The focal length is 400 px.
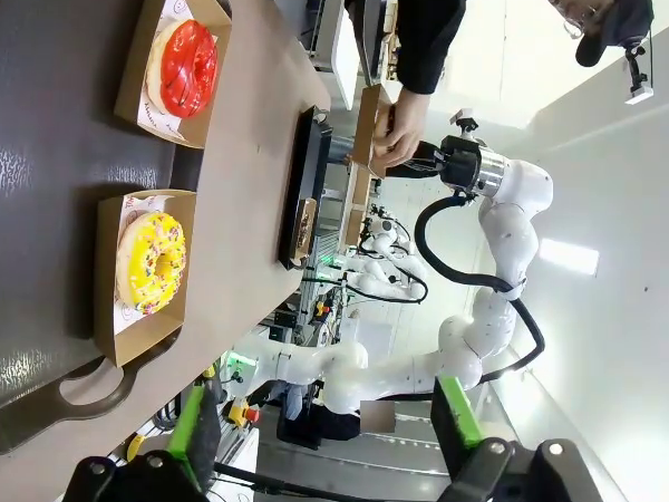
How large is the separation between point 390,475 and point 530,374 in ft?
7.108

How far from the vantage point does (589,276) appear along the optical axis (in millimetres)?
2048

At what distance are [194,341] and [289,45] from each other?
54.3 centimetres

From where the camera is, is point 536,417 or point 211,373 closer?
point 211,373

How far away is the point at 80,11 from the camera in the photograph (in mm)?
208

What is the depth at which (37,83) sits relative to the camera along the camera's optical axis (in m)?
0.194

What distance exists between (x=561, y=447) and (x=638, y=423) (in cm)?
192.3

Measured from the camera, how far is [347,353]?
1086mm

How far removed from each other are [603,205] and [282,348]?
1.980 m

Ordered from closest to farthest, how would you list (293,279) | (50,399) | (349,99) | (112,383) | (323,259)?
1. (50,399)
2. (112,383)
3. (293,279)
4. (349,99)
5. (323,259)

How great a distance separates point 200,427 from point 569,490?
10.2 cm

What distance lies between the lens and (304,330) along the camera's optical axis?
2.635 metres

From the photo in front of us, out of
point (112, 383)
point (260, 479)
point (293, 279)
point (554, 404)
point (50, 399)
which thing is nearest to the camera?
point (50, 399)

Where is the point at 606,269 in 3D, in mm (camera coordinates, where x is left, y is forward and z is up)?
(-1490, 1870, -97)

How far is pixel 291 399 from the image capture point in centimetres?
292.2

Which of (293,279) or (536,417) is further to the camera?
(536,417)

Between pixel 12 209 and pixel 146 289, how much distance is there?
0.146 m

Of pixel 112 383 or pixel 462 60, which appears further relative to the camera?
pixel 462 60

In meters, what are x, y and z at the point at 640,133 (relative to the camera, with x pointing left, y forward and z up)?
(-1.590, 1.610, 0.619)

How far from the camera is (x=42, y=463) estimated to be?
0.770 feet

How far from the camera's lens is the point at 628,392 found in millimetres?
1460

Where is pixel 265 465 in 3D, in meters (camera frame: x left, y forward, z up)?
(0.650, 3.398, -2.015)

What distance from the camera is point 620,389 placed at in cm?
152.5
